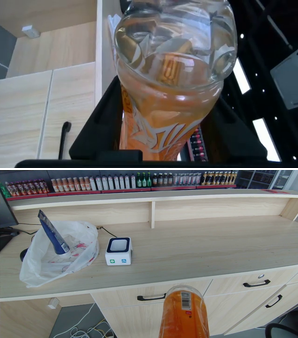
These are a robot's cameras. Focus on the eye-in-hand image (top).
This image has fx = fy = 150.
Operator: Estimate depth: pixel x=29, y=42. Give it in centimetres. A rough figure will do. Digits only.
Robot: 124
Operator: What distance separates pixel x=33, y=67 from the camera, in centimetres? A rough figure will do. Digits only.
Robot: 112
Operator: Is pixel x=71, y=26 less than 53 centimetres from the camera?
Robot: no
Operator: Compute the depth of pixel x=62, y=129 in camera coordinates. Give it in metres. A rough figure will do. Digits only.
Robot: 0.29
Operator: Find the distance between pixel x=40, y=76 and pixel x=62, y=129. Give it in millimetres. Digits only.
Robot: 175
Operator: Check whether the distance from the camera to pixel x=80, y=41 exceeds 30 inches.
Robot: yes
